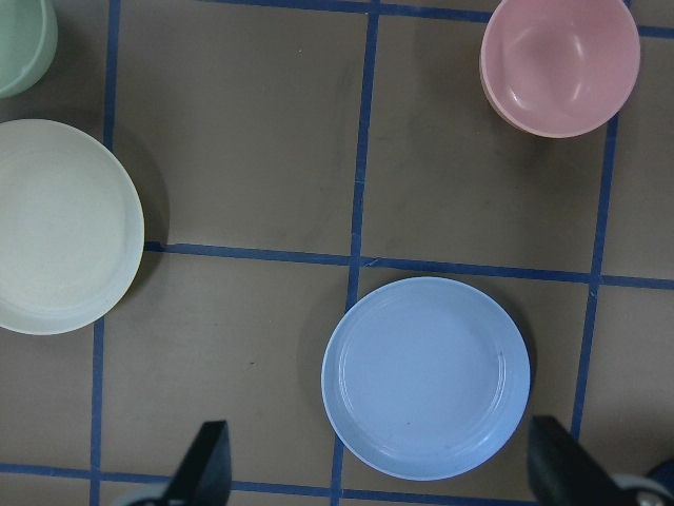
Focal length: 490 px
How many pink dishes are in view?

Just one.

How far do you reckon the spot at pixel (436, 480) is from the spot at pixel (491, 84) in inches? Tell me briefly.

14.8 in or so.

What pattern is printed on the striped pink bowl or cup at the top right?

The pink item isn't striped; it is plain pink.

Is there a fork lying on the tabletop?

No, there isn't.

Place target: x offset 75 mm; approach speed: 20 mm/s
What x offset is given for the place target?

The place target's x offset is 75 mm.

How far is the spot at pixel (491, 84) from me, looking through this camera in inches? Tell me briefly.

17.1 in.

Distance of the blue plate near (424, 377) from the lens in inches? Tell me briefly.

About 19.5 in.

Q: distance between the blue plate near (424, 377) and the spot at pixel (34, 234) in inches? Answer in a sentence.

My estimate is 16.2 in.

